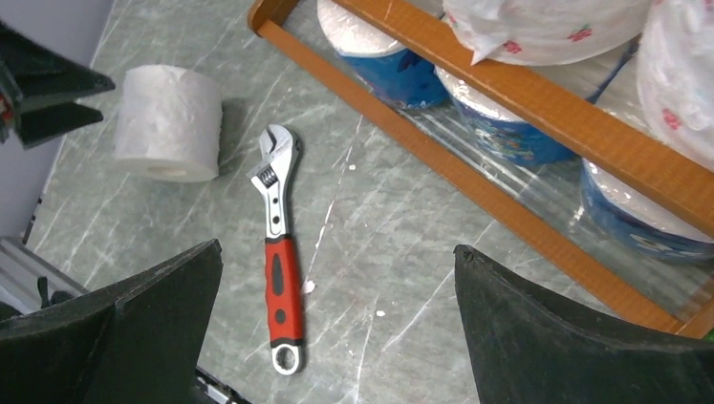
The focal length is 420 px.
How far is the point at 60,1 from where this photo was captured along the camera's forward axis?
64.0cm

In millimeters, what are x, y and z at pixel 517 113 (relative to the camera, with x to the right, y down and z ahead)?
(79, -44, 204)

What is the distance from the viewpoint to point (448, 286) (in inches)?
13.96

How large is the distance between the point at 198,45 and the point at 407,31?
0.41 meters

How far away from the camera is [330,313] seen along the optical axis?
39.6 cm

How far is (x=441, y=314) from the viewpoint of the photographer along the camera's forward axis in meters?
0.35

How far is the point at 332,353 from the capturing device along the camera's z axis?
38.8cm

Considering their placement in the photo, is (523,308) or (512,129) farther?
(512,129)

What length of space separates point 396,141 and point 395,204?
0.191 feet

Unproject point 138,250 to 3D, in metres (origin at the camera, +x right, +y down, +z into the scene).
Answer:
(-0.281, 0.063, 0.526)

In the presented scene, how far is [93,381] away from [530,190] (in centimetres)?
32.9

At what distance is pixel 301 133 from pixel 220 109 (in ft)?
0.34

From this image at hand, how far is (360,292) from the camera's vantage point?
15.24 inches

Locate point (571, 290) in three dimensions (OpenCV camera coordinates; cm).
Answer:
(16.3, 6.8, 31.6)

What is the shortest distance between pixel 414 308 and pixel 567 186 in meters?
0.16

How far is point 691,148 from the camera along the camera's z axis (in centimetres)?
15.8

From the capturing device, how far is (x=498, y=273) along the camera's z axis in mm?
109

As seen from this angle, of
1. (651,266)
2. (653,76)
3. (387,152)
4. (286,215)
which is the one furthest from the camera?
(286,215)

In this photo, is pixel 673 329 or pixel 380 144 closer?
pixel 673 329

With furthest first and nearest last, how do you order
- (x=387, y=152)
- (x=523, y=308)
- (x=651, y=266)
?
(x=387, y=152) > (x=651, y=266) > (x=523, y=308)

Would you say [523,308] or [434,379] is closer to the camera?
[523,308]

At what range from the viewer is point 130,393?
8.9 cm

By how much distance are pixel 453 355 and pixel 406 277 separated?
7.5cm
